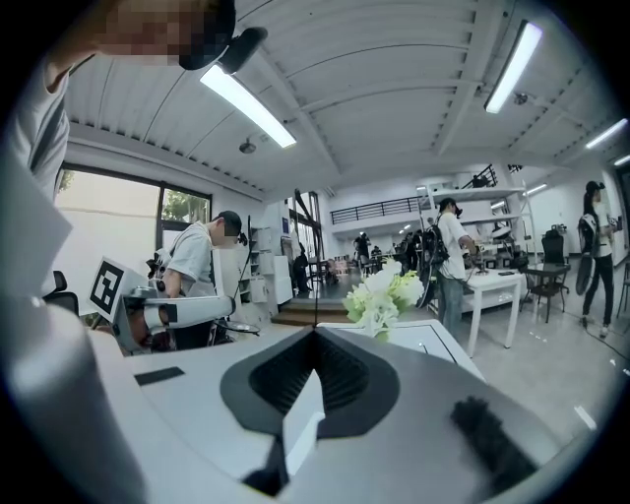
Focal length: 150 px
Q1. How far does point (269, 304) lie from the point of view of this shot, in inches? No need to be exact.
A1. About 107 inches.

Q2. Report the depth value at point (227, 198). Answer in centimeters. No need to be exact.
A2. About 252 centimeters.

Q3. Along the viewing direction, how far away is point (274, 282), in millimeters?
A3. About 2909 millimeters.

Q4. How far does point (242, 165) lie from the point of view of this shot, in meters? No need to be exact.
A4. About 2.23 meters.

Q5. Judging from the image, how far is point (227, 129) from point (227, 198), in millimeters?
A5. About 1361 millimeters.

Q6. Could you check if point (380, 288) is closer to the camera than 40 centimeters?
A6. Yes.

